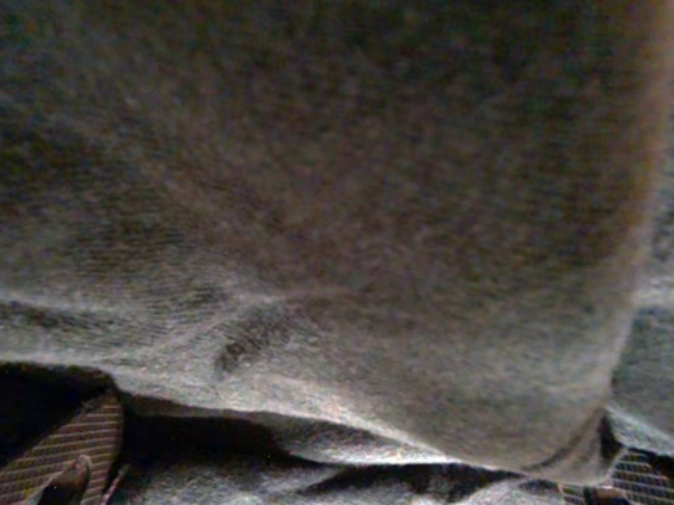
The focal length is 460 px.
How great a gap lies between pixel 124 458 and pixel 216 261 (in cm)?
5.7

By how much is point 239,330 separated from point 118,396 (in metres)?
0.036

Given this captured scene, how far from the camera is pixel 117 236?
61 millimetres

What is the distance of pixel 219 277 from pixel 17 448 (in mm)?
40

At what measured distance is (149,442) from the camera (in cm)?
9.4

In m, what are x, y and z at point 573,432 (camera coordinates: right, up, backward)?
(0.037, -0.028, -0.070)

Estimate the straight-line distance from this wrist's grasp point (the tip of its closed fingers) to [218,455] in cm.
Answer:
2.6

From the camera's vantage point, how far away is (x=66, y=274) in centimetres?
6.3

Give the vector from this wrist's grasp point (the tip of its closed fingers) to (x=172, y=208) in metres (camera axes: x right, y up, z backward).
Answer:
(-0.021, 0.040, 0.036)

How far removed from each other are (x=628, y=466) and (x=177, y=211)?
3.13 inches

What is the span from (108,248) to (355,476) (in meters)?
0.072

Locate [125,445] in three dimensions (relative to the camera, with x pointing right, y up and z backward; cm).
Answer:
(-4.4, -4.0, -9.4)

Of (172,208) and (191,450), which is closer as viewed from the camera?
(172,208)

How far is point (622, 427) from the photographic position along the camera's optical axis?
0.240ft

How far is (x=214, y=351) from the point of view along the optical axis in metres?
0.075

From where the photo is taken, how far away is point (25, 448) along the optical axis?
0.068 meters

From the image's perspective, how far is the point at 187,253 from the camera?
63 millimetres

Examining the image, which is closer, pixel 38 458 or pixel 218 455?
pixel 38 458

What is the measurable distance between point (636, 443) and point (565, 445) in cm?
1.1

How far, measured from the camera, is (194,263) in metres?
0.064

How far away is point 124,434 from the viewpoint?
0.317 ft

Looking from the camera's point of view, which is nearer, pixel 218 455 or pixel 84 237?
pixel 84 237

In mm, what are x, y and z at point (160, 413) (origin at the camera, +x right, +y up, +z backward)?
(-36, -33, -93)
